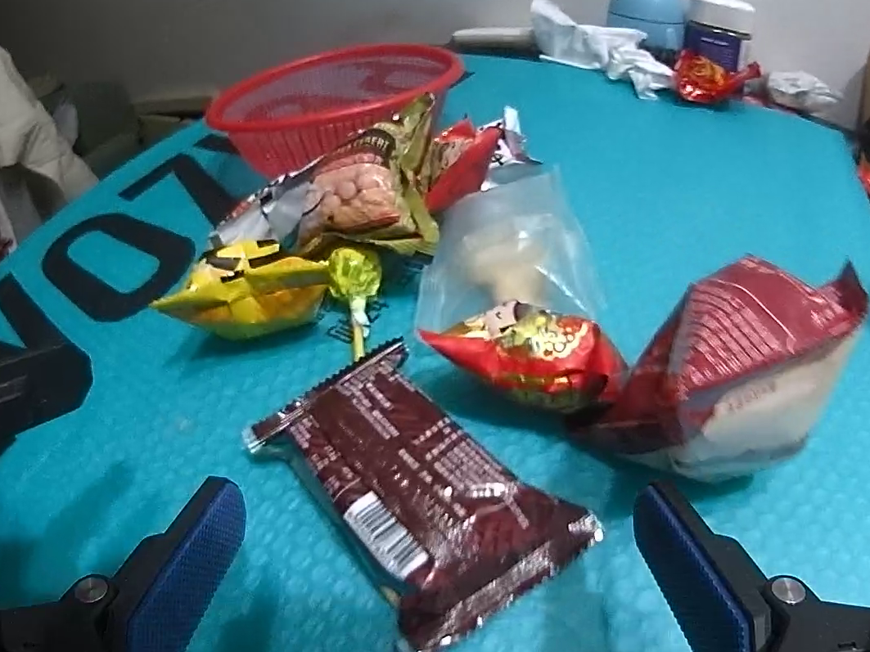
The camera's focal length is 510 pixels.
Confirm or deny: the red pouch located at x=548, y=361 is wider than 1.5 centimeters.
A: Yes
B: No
A
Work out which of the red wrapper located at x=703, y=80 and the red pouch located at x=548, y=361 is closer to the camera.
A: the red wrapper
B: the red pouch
B
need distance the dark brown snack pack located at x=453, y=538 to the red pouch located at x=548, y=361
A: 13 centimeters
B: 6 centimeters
B
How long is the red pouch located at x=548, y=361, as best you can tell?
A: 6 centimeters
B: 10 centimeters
A
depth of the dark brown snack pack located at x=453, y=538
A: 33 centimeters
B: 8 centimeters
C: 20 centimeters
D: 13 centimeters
D
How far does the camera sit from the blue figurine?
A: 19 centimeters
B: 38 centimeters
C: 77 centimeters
B
